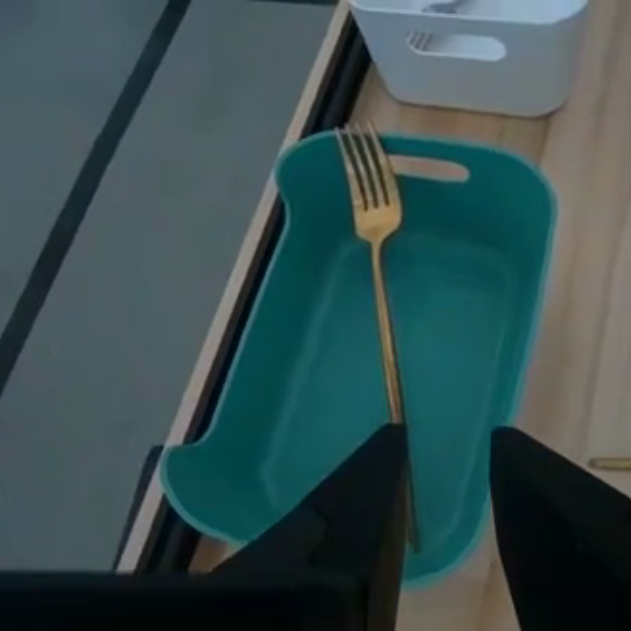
Does reaching the teal bin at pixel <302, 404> mean moving the hand left or right?
Pretty sure it's left.
How should I move, left or right, to get my gripper in line with the gold fork at pixel <366, 162>?
Left, as far as I can tell.
what's the forward distance to the teal bin from the fingertips along the gripper's pointing direction
No need to be exact.
Estimated 22 cm.
In the approach direction, what's the distance between the fingertips and the gold fork at pixel <366, 162>? No need to be exact.
Looks like 23 cm.
Figure out if the end effector must move up or down in its own image frame to point at the gold fork at pixel <366, 162>.
Up.
